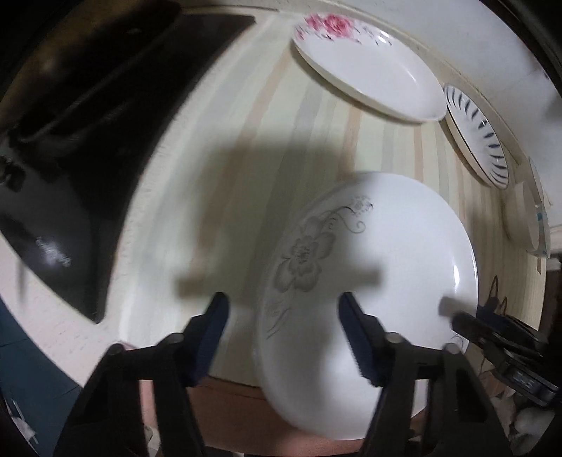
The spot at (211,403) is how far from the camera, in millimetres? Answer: Around 118 mm.
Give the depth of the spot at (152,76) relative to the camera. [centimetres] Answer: Maybe 14.3 cm.
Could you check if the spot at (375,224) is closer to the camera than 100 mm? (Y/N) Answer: N
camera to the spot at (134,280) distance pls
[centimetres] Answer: I'd estimate 12.4 cm.
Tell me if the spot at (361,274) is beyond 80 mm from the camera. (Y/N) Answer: Y
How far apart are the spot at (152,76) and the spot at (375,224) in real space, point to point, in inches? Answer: 10.0 in or so.
